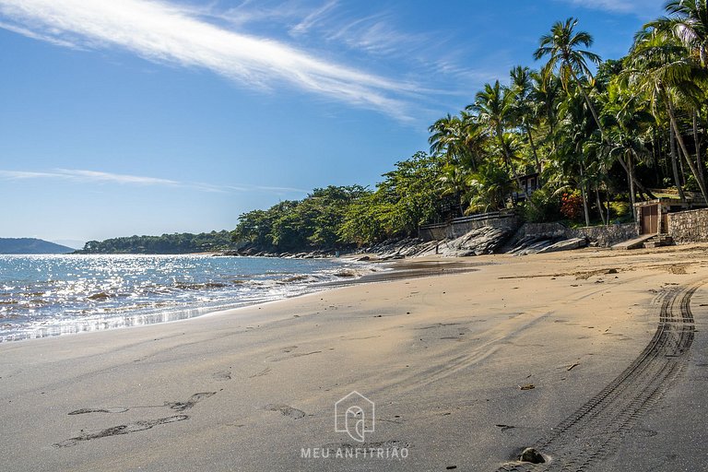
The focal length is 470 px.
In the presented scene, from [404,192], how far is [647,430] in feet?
167

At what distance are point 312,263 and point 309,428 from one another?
46074 mm

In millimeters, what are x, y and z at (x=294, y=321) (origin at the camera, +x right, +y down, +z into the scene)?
(-928, 1331, 7414)

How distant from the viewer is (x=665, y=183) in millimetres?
31250

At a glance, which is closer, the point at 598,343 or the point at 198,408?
the point at 198,408

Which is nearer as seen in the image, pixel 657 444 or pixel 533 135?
pixel 657 444

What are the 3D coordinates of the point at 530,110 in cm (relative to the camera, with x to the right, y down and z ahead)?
(1412, -1006, 3797)

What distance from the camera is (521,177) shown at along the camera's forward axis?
1614 inches

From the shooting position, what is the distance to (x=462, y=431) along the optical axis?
8.43ft

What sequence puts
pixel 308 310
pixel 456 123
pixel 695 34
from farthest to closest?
pixel 456 123
pixel 695 34
pixel 308 310

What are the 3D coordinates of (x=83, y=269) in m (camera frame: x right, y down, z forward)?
(-28.17, 3.50, 49.44)

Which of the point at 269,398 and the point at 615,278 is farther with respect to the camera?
the point at 615,278

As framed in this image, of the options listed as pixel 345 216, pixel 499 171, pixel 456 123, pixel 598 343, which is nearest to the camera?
pixel 598 343

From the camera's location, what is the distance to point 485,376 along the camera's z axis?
3496 millimetres

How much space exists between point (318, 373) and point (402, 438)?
59.5 inches

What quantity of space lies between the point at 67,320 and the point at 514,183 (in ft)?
116

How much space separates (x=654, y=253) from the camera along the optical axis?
59.1 ft

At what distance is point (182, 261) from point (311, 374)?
75126 mm

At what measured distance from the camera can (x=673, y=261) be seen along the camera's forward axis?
46.1 ft

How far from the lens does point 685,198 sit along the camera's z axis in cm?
2394

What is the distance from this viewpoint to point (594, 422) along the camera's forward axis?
2525 millimetres

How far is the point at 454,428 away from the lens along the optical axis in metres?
2.62

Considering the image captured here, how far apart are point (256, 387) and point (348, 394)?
2.57 ft
